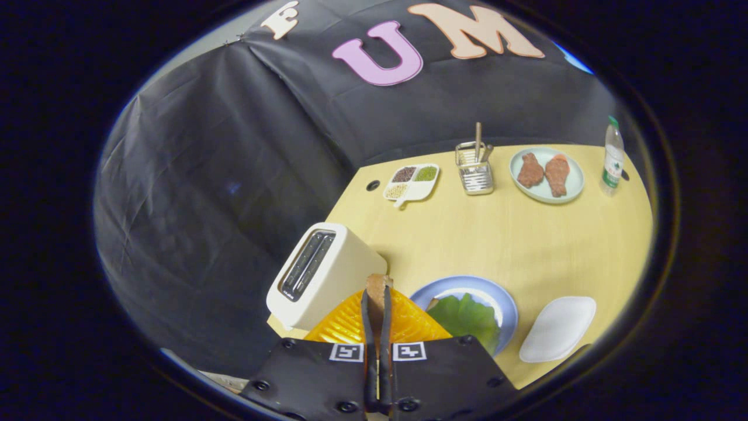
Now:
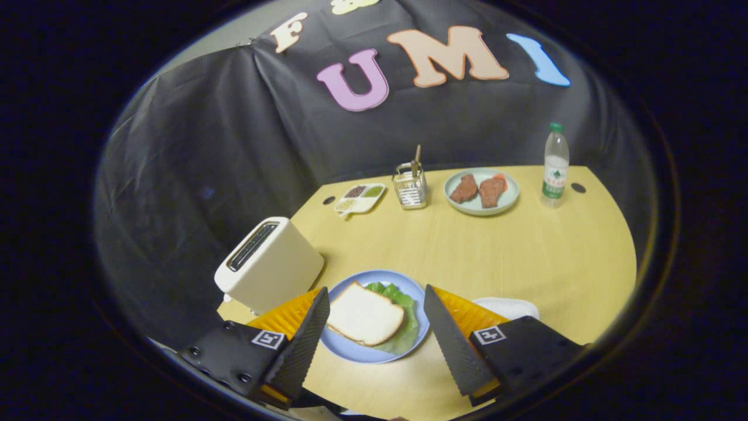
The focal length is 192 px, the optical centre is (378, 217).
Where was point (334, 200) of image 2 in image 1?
[379, 185]
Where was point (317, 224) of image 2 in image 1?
[367, 216]
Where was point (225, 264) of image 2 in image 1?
[277, 287]
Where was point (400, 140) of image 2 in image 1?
[441, 113]
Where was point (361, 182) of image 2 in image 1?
[406, 162]
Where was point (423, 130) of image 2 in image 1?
[468, 102]
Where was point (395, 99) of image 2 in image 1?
[432, 71]
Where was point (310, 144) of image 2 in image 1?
[338, 126]
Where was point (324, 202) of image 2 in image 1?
[367, 188]
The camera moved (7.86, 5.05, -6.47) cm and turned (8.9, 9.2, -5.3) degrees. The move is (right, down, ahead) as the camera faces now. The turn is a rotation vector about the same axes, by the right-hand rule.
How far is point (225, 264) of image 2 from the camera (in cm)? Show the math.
In image 1: (277, 287)
Lens distortion: too large to triangulate
Estimated depth ≈ 28.6 cm
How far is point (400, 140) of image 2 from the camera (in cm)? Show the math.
In image 1: (441, 113)
Lens distortion: too large to triangulate
Estimated depth ≈ 70.2 cm
